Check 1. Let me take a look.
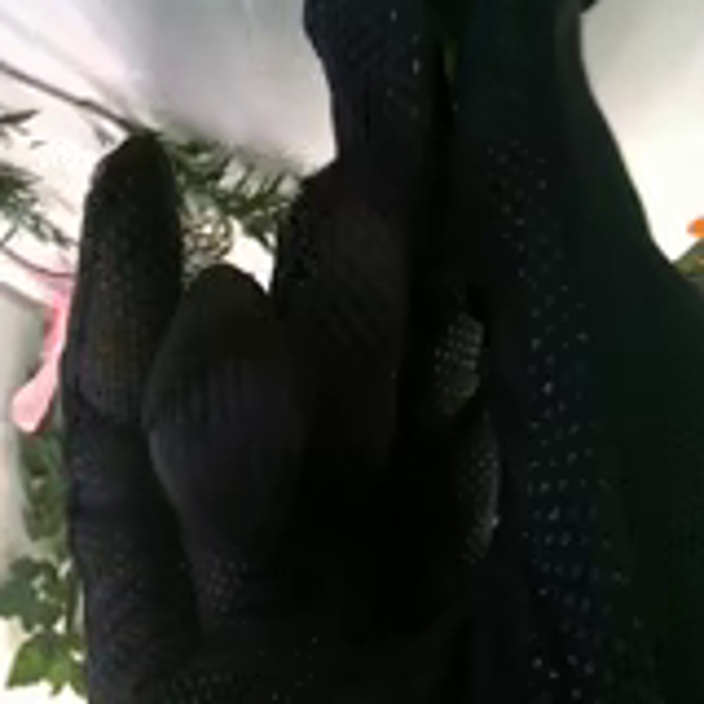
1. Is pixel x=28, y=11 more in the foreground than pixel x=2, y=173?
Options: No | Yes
Yes
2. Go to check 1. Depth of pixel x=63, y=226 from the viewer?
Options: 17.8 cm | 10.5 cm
17.8 cm
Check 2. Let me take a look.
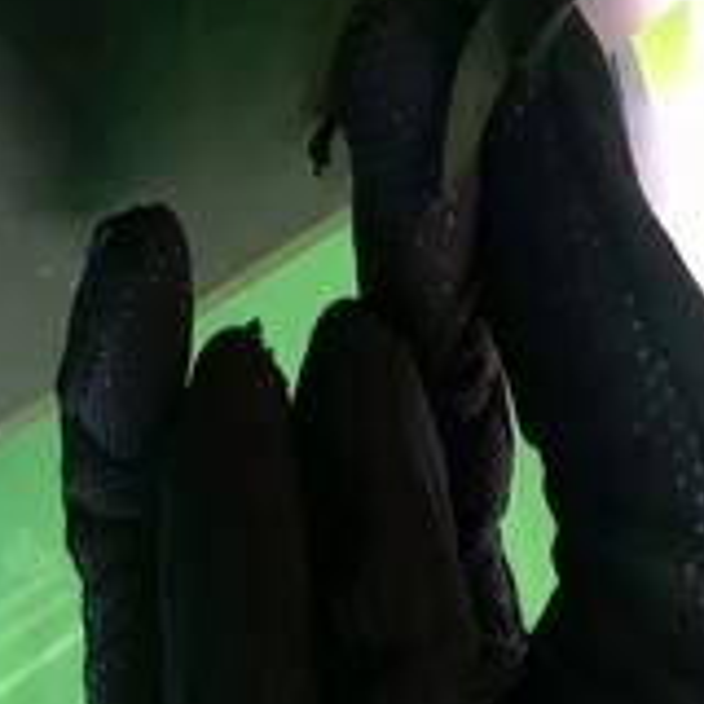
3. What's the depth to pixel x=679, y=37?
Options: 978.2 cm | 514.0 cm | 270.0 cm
270.0 cm
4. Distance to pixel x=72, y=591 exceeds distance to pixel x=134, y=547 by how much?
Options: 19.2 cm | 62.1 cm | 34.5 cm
34.5 cm
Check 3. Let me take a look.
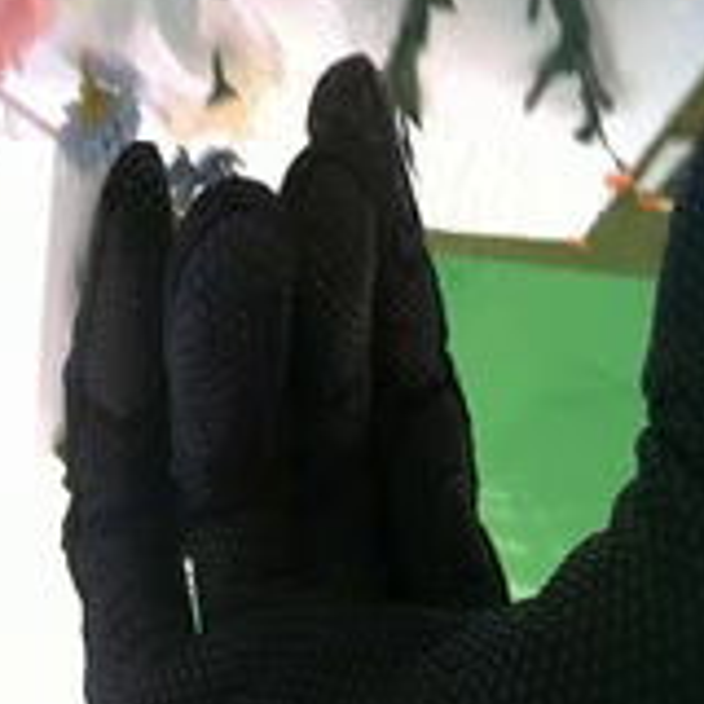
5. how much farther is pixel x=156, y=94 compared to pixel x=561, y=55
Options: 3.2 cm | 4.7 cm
4.7 cm
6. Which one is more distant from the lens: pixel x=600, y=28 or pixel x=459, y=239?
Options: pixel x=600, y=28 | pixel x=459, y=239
pixel x=459, y=239
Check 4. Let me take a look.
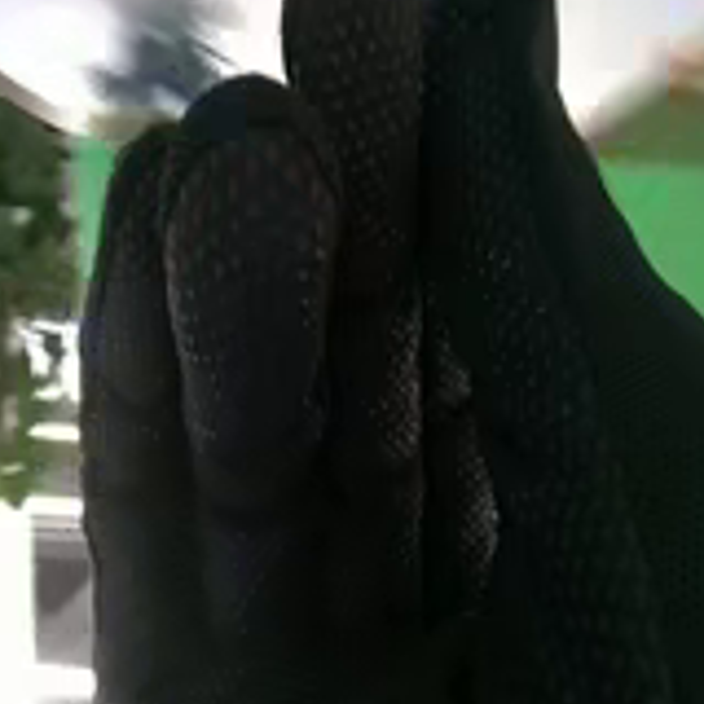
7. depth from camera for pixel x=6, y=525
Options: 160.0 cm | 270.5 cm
270.5 cm
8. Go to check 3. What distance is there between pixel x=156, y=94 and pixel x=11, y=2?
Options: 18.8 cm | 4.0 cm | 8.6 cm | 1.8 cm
8.6 cm
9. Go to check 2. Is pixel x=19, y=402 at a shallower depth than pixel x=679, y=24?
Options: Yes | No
Yes
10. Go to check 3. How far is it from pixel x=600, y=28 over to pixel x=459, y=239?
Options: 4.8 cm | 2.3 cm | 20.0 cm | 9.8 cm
20.0 cm
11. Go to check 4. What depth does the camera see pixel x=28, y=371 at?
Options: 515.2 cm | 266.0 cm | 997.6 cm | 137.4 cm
266.0 cm
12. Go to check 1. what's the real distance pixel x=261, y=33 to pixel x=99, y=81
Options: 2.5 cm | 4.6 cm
4.6 cm
